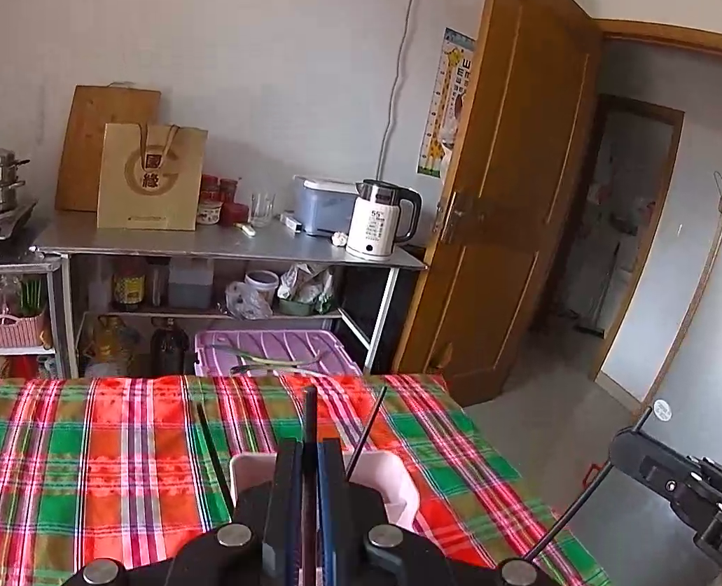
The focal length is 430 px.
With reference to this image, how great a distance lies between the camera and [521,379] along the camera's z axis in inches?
97.40

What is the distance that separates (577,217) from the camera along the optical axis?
10.541ft

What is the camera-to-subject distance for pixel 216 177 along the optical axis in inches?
57.28

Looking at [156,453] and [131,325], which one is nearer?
[156,453]

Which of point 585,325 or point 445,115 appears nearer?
point 445,115

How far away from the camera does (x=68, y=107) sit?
3.654 feet

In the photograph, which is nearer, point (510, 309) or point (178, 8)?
point (178, 8)

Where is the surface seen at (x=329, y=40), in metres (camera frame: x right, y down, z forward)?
(-0.091, -0.955, 1.422)

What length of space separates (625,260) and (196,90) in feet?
12.482

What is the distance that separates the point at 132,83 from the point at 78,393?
3.862 ft

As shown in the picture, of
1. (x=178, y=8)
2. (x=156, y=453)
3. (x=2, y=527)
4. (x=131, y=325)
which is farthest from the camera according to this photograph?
(x=131, y=325)

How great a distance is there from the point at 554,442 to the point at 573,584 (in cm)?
176.4

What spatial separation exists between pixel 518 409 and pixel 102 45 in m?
2.476

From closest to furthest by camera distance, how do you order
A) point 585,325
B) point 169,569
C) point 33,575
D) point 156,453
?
point 169,569, point 33,575, point 156,453, point 585,325

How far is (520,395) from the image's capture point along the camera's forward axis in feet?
7.490

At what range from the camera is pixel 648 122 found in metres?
2.554

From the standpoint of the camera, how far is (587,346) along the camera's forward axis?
335.9 centimetres

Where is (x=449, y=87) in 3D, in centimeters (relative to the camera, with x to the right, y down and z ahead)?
(40.2, -90.3, 170.9)

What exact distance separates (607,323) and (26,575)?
4346mm

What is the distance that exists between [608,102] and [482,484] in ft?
10.733

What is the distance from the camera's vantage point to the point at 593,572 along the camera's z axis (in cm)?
40.5

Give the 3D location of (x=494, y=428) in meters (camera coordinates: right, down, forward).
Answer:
(0.661, 0.636, 1.946)

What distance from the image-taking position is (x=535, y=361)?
279.8cm
